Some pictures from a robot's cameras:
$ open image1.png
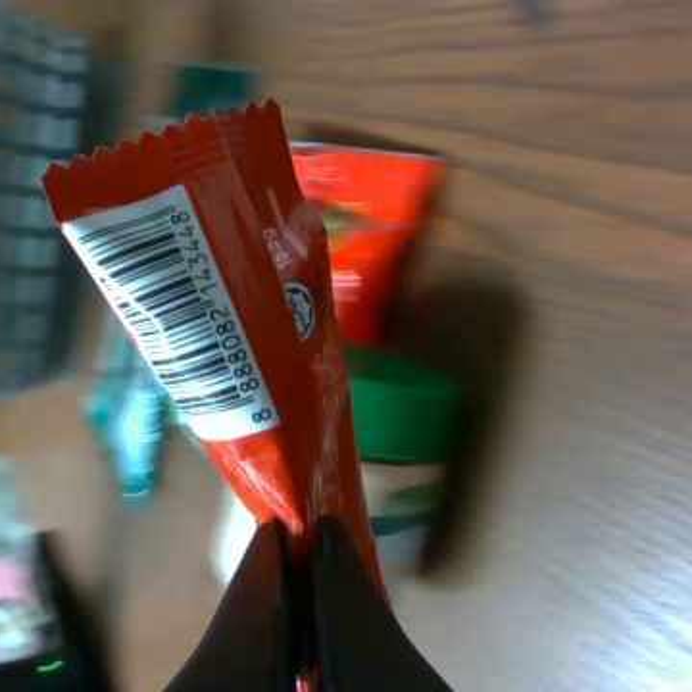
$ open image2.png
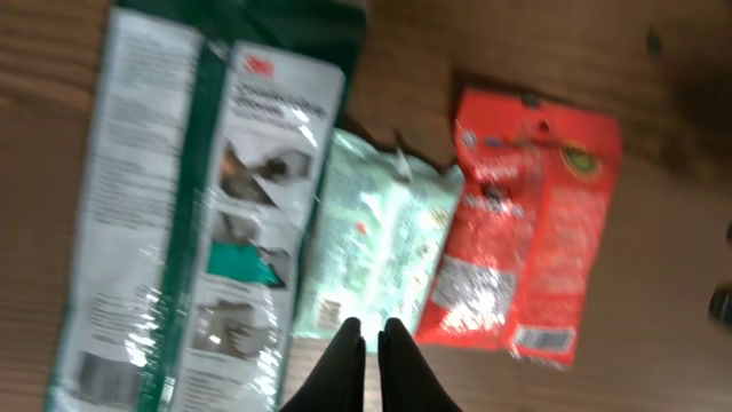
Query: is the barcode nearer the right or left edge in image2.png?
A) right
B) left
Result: B) left
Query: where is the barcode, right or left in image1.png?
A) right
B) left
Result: B) left
